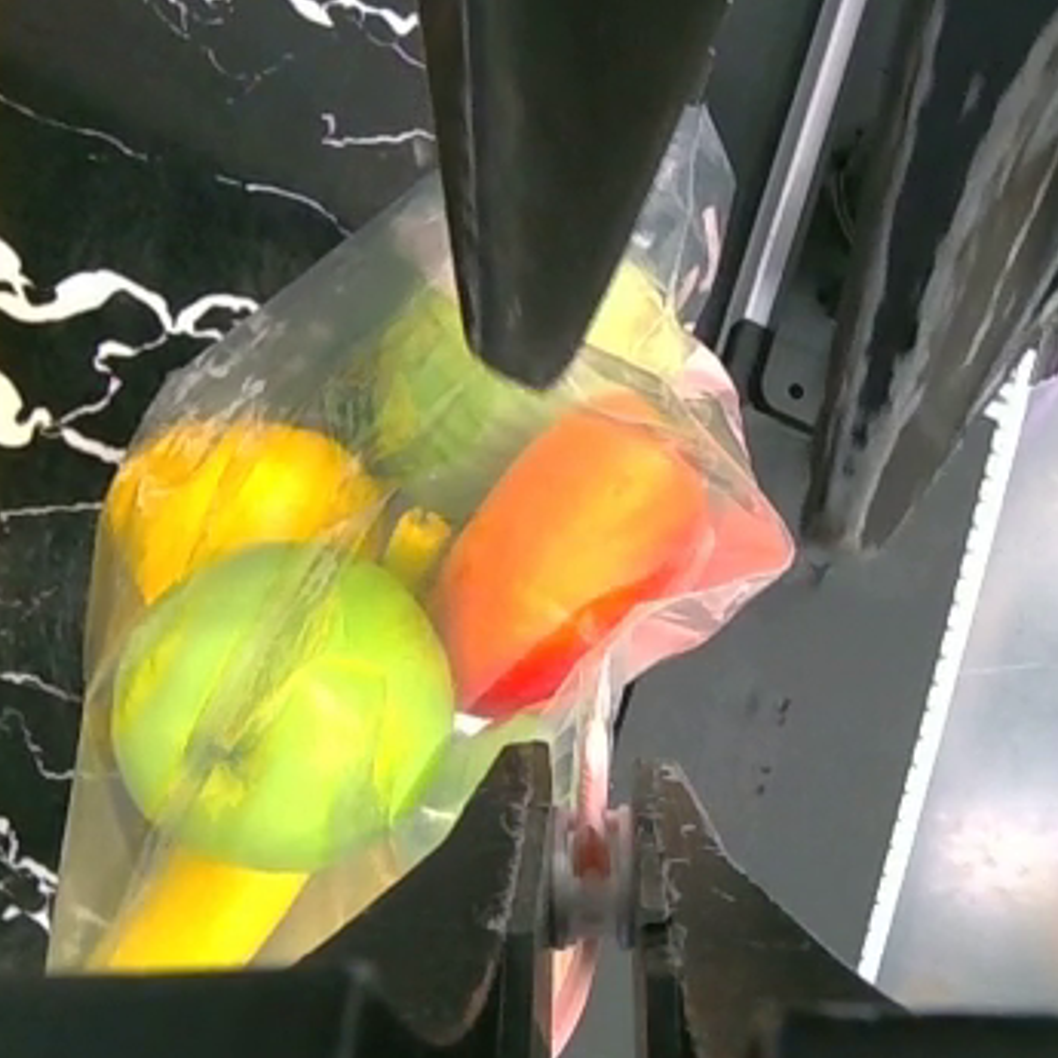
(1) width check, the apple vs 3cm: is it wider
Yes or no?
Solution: yes
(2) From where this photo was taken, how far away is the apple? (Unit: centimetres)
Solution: Close to 26.2cm.
